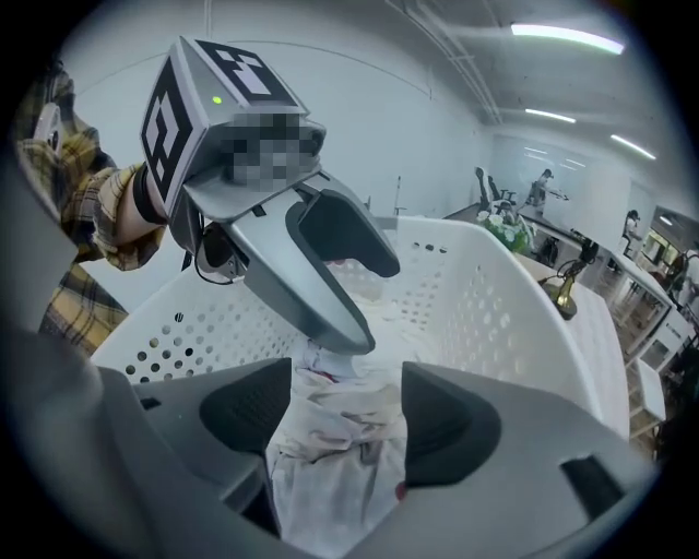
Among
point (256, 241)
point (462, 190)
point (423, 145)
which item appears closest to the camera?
point (256, 241)

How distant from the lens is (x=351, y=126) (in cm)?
110.0

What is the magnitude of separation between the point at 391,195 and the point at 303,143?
1899 millimetres

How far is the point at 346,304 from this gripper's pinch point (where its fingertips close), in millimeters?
37

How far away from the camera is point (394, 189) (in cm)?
171.4

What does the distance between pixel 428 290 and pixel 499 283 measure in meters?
0.093

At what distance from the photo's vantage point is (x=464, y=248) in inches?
5.76

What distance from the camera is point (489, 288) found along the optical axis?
0.380 feet

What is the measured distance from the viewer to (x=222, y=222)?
68 mm

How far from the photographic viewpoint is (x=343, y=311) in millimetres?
97

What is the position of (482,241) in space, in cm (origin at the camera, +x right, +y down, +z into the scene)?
(12.1, -3.2, 12.6)

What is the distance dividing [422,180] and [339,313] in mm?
2475

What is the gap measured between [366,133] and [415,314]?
1676mm

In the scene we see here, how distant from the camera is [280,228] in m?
0.088

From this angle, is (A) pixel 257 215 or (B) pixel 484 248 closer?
(A) pixel 257 215

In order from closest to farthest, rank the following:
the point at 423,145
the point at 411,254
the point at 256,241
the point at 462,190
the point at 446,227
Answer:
the point at 256,241 → the point at 446,227 → the point at 411,254 → the point at 423,145 → the point at 462,190

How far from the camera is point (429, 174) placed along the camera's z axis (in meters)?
1.976

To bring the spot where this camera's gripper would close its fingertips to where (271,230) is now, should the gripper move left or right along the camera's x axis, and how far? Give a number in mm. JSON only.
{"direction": "left", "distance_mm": 36}

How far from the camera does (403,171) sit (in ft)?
5.488

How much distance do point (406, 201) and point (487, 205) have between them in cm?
139.3

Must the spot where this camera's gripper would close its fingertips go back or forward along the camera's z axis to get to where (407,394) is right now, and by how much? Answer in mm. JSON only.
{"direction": "back", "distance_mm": 42}

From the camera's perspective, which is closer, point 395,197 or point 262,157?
point 262,157

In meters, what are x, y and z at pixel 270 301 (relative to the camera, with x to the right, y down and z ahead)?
(-0.049, 0.016, 0.096)

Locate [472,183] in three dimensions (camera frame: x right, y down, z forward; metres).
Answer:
(2.848, -2.165, 3.007)

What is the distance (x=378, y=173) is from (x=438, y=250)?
5.501ft

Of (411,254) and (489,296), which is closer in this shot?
(489,296)

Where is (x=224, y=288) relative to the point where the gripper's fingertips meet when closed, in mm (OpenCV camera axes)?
(-114, -42, 30)
